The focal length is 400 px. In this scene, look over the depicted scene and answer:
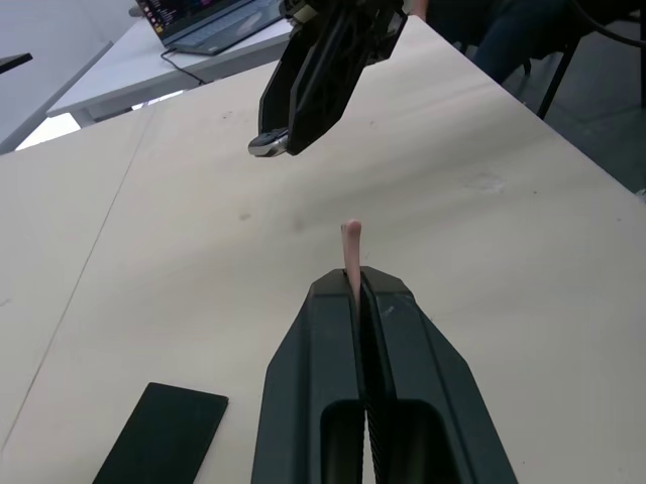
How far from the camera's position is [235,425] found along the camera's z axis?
0.645ft

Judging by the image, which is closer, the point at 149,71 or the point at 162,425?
the point at 162,425

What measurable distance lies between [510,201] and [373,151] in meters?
0.124

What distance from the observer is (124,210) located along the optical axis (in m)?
0.390

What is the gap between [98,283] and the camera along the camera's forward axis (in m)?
0.315

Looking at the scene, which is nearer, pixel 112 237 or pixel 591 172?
pixel 591 172

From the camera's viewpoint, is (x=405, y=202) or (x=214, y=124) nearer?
(x=405, y=202)

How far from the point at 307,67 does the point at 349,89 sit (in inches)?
1.11

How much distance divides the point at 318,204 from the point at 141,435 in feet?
0.616

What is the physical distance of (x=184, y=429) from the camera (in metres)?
0.200

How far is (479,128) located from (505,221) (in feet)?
0.371

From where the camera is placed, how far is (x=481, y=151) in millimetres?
299

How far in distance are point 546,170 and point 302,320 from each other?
25.3 centimetres

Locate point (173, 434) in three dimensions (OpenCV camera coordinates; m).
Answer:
(-0.076, 0.097, 0.200)

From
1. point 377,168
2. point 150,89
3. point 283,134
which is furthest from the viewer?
point 150,89

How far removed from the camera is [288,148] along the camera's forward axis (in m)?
0.188

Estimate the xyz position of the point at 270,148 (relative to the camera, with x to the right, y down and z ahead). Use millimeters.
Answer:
(-25, -45, 191)

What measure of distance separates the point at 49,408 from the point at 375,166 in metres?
0.276

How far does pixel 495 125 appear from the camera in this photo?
1.043ft

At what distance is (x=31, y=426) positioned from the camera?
231mm

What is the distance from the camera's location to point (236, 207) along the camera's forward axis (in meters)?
0.333

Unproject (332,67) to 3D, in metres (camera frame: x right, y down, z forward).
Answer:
(0.005, -0.082, 0.183)

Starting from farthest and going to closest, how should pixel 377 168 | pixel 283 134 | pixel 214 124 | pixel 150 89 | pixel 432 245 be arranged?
pixel 150 89, pixel 214 124, pixel 377 168, pixel 432 245, pixel 283 134
